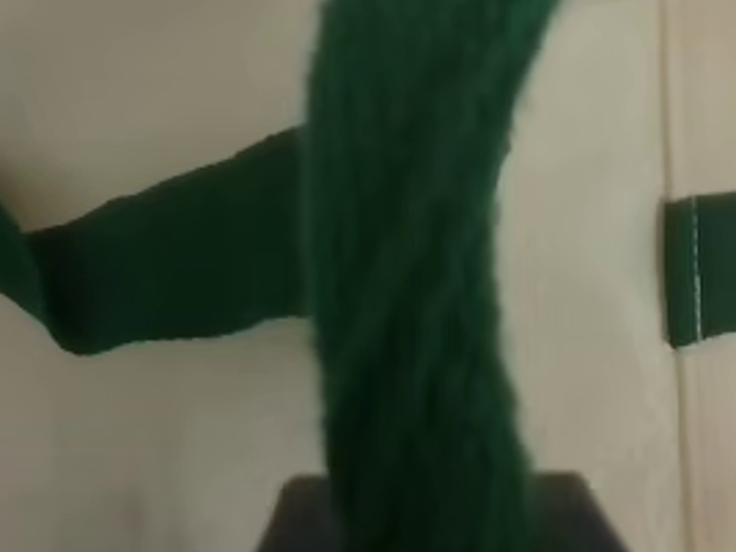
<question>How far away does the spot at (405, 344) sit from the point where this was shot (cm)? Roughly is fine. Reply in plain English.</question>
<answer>It's about 10 cm away.</answer>
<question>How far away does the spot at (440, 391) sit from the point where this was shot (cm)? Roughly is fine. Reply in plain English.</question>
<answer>It's about 10 cm away.</answer>
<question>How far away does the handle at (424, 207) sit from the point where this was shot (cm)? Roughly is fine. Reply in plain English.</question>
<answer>It's about 10 cm away.</answer>
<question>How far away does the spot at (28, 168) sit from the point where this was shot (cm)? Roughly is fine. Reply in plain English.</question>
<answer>It's about 42 cm away.</answer>
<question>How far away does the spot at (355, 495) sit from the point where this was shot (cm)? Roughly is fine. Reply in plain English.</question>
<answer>It's about 11 cm away.</answer>
